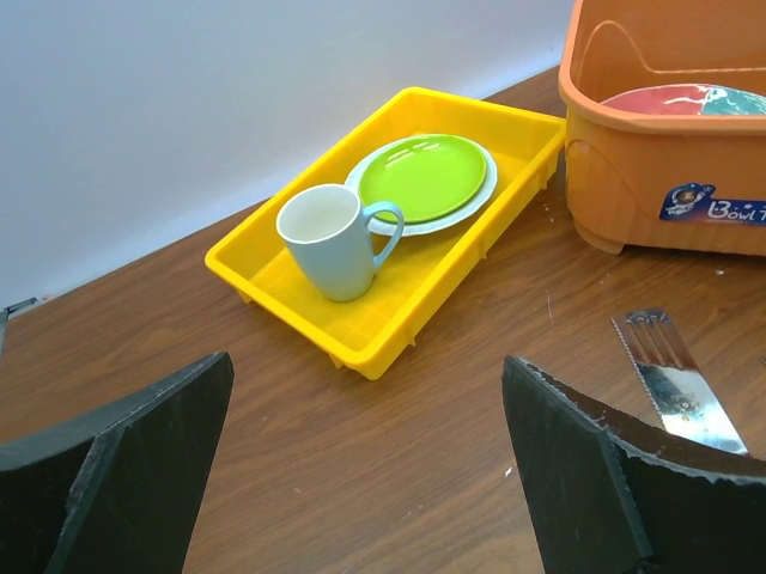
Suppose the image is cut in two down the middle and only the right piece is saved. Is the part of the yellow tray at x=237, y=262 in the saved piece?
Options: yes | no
no
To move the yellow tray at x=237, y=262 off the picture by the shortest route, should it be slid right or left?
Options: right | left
left
